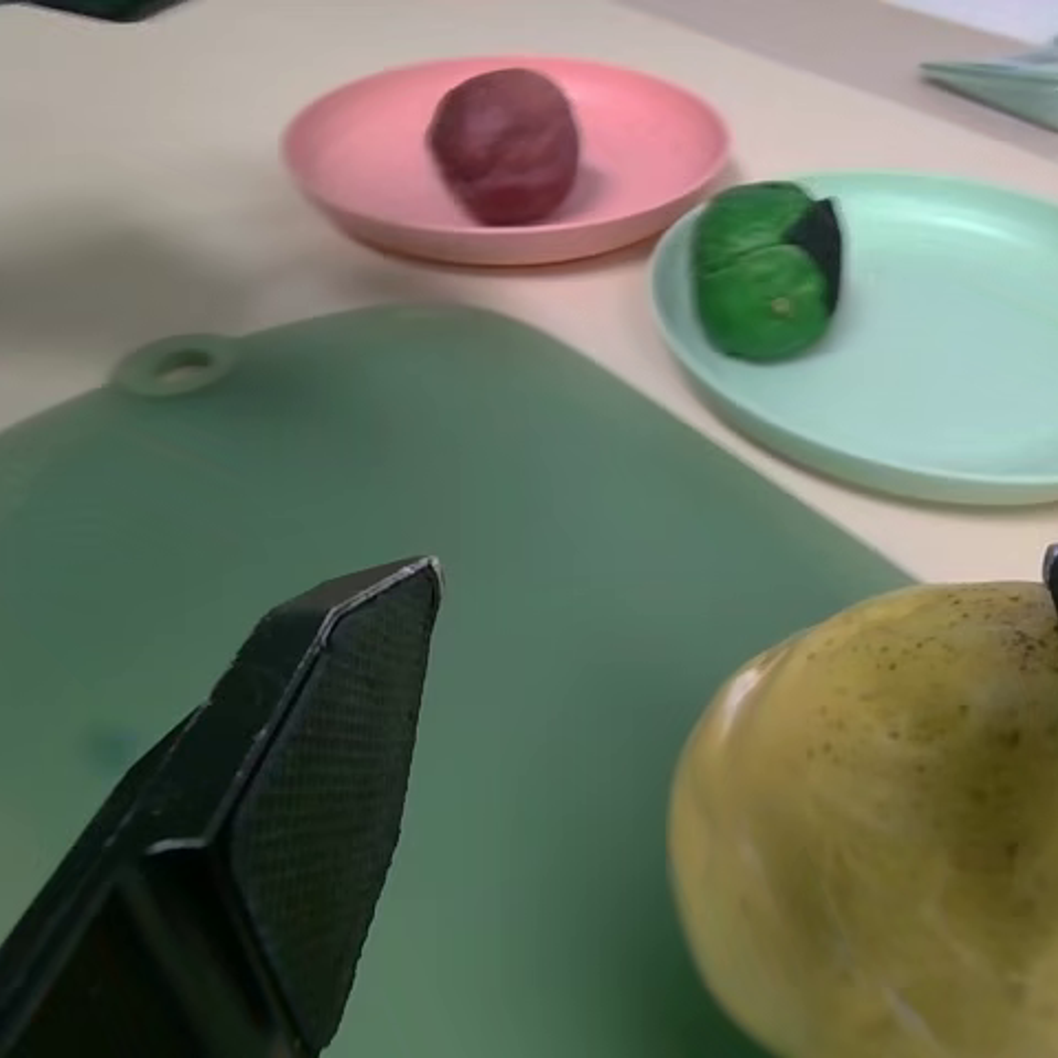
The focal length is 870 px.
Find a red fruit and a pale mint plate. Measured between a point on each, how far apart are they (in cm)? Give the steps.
Red fruit: at (501, 137), depth ~ 33.3 cm
Pale mint plate: at (1015, 353), depth ~ 30.4 cm
Offset in the image plane ~ 20.5 cm
Depth offset = 33.3 - 30.4 = 2.9 cm
Distance = sqrt(offset in the image plane**2 + depth offset**2) = sqrt(20.5**2 + 2.9**2) = 20.7 cm
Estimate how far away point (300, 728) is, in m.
0.07
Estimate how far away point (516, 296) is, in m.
0.32
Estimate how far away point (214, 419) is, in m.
0.26
